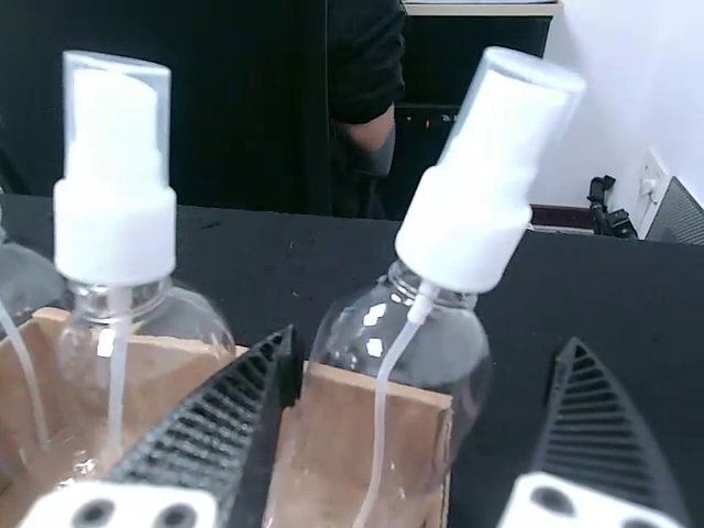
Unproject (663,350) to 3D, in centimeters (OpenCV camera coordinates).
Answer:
(13.9, 4.0, 21.9)

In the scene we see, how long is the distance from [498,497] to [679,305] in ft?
0.46

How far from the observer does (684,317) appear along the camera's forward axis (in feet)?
0.77

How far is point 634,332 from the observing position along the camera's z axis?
0.23 metres

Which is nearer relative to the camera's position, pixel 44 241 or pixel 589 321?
pixel 589 321

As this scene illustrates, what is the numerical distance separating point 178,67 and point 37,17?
11.9 centimetres

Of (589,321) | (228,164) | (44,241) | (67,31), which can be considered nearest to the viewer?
(589,321)

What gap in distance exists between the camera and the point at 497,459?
18.3 cm

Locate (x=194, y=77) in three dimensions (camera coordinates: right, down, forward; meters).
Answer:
(-0.148, -0.178, 0.491)

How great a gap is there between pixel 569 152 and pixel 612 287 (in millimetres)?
1349

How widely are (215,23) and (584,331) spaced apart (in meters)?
0.41

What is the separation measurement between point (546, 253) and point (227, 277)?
0.17 meters

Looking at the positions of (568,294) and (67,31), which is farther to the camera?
(67,31)

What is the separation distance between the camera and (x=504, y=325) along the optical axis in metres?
0.23

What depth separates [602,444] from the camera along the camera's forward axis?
8.6 centimetres

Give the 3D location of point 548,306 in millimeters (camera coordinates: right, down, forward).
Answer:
(99, 23, 244)

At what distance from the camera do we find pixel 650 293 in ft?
0.81

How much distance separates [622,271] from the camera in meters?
0.26

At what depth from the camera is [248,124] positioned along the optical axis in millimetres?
530

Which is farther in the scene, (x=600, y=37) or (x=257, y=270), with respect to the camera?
(x=600, y=37)

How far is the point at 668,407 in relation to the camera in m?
0.20

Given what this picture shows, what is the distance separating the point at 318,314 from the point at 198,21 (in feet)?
1.13

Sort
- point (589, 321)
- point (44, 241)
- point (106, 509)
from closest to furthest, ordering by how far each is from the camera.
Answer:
point (106, 509), point (589, 321), point (44, 241)
